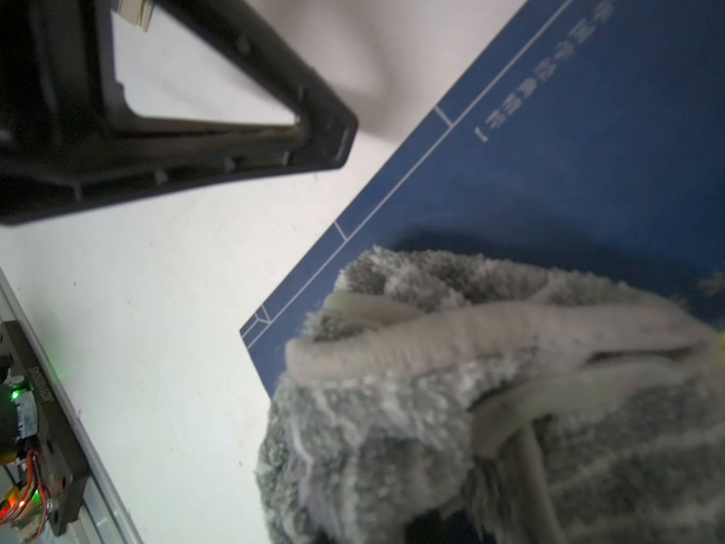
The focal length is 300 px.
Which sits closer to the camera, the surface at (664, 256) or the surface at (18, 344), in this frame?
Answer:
the surface at (664, 256)
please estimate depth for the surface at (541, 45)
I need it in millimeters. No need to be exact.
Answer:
84 mm
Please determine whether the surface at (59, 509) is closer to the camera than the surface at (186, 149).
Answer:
no
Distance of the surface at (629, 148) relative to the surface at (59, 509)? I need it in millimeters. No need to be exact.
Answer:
415 mm
